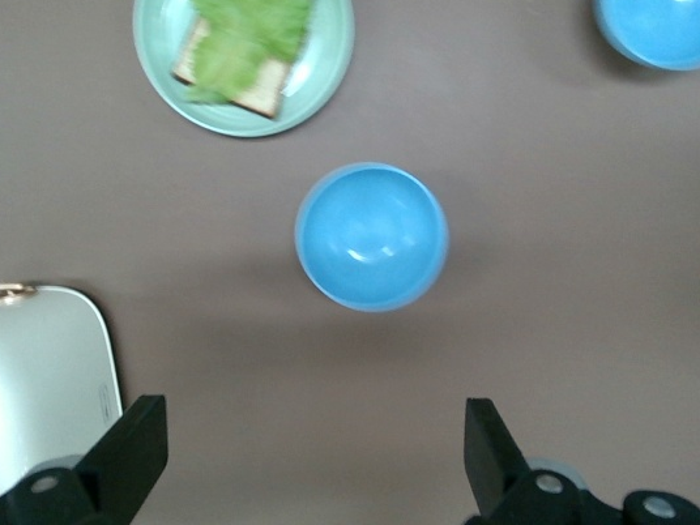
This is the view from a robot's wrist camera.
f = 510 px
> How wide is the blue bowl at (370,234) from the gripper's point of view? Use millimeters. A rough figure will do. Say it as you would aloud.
One hundred forty-one millimetres.
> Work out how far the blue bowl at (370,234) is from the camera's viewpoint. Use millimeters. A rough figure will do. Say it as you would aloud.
Five hundred six millimetres.
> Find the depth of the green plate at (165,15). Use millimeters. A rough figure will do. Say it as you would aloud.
Four hundred seventy-nine millimetres.
